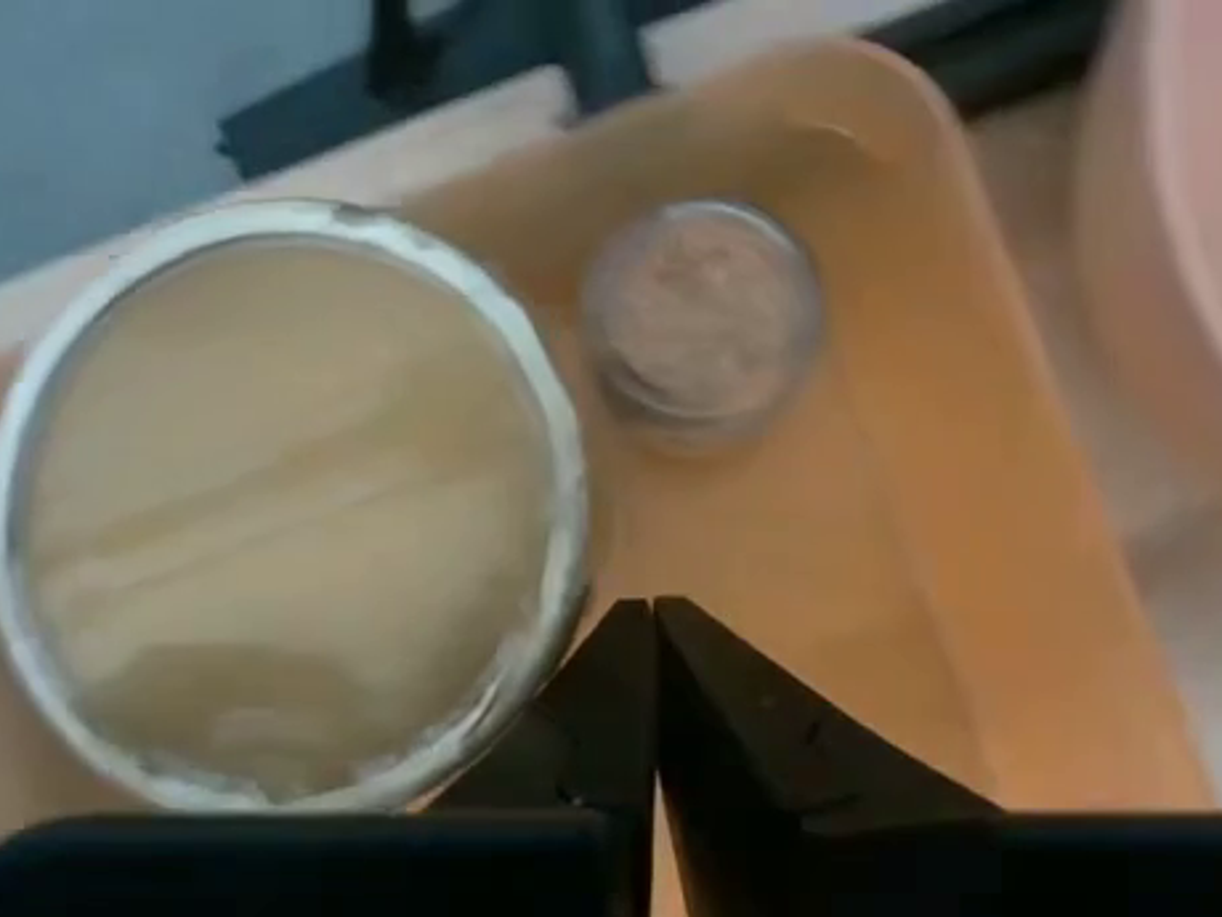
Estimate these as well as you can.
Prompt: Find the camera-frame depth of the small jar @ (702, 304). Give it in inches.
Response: 5.2 inches

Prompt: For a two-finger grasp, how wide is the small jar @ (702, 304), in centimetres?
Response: 3.6 centimetres

